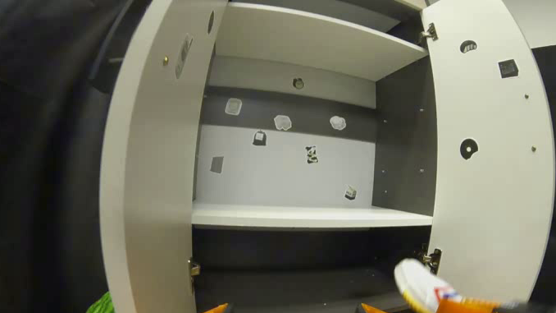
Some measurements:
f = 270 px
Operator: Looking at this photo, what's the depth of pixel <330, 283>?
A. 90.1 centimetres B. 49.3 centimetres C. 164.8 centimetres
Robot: B.
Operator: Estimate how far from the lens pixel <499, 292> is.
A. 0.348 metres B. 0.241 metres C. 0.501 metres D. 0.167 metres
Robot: B.
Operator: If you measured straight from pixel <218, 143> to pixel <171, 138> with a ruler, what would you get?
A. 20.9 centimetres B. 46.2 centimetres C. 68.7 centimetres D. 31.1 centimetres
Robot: B.
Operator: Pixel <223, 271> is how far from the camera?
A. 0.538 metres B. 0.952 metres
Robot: A.
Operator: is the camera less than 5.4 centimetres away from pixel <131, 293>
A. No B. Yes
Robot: A.
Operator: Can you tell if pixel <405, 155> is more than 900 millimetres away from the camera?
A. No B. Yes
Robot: A.
